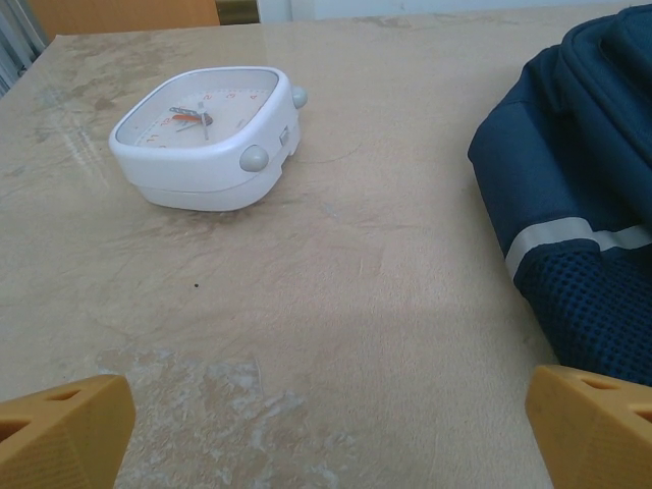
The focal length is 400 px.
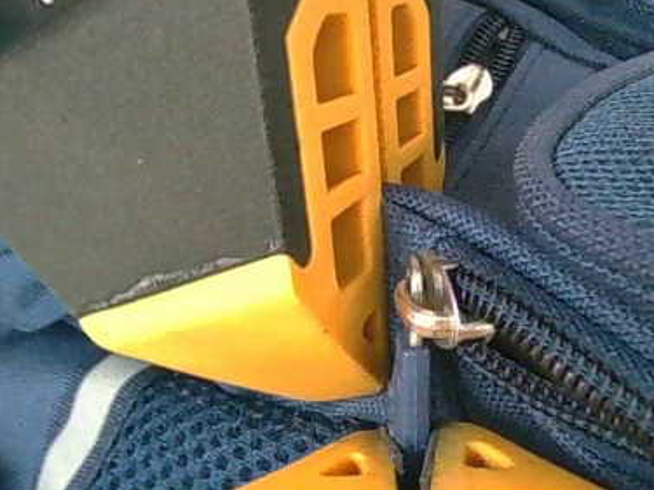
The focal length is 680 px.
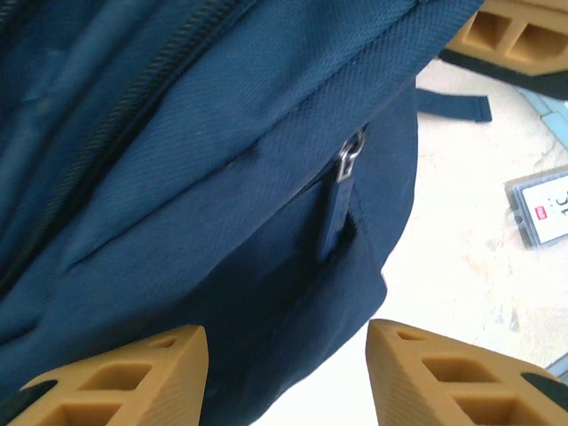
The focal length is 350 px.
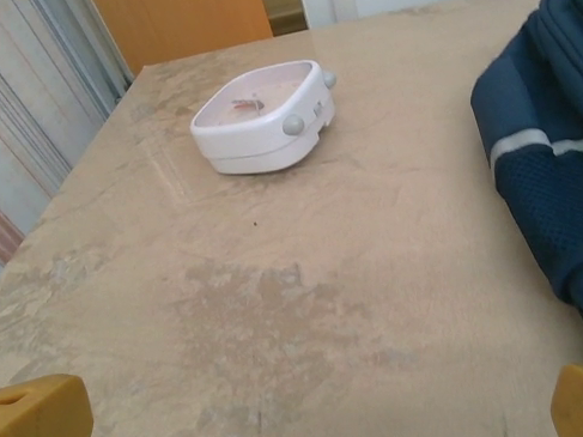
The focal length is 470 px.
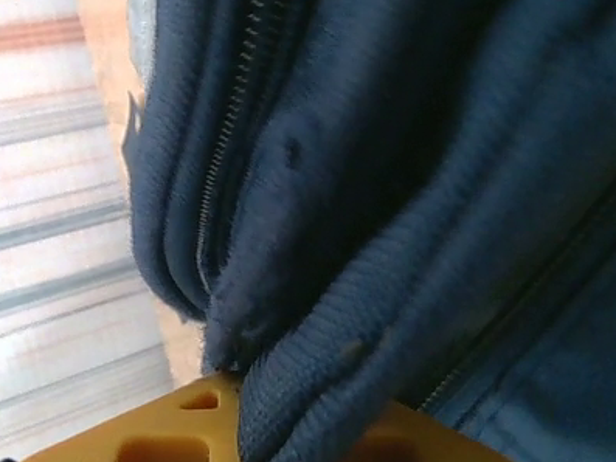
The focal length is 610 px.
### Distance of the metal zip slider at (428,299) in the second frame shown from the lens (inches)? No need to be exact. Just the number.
3

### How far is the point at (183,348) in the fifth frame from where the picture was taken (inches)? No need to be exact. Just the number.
25

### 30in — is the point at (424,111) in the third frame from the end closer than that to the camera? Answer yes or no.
Yes.

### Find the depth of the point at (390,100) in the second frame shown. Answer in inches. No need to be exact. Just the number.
4

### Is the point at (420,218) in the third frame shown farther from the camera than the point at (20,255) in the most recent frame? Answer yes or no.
No.

